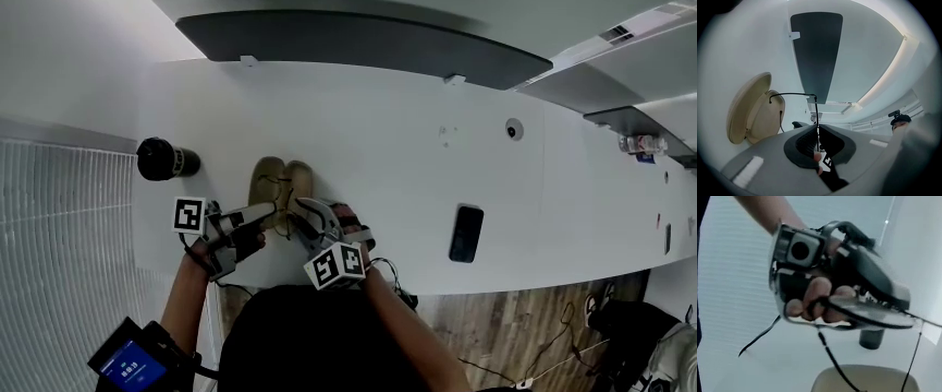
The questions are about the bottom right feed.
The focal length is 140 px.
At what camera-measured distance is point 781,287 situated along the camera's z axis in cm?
14.4

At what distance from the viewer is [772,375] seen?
0.823 feet

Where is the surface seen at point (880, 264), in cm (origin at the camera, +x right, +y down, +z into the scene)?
(4.8, -2.6, 11.2)

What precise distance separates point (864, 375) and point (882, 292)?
13.9cm

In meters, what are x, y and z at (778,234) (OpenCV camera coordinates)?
(-0.043, -0.058, 0.151)

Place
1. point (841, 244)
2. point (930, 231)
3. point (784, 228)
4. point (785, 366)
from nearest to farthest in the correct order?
point (784, 228) < point (841, 244) < point (785, 366) < point (930, 231)

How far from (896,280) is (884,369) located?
0.493 feet

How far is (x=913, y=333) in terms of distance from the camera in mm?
479

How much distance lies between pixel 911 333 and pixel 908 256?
0.336 metres

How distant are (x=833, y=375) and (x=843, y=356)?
15.1cm

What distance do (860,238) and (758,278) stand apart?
547 mm

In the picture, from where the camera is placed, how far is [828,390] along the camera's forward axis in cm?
16.4

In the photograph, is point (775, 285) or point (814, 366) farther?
point (814, 366)

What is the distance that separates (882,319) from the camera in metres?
0.082

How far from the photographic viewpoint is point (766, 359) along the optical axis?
0.981 feet

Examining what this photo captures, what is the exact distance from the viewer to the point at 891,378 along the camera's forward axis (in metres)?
0.166

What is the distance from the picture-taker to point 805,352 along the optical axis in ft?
1.085

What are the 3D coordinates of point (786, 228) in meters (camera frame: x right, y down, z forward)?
(-0.036, -0.064, 0.150)

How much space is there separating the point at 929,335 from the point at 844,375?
0.640 m

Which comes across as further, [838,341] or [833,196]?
[833,196]

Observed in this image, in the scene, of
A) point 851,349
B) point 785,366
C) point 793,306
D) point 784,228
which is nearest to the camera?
point 793,306

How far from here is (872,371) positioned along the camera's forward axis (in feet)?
0.574

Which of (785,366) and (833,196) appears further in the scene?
(833,196)
